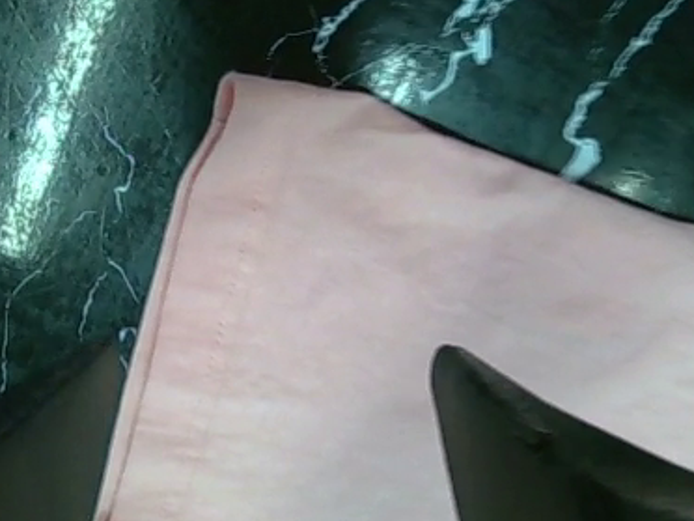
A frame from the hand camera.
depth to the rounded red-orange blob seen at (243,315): can't see any rounded red-orange blob
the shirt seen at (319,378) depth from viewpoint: 24.2 centimetres
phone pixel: not in view
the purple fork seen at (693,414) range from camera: no purple fork visible
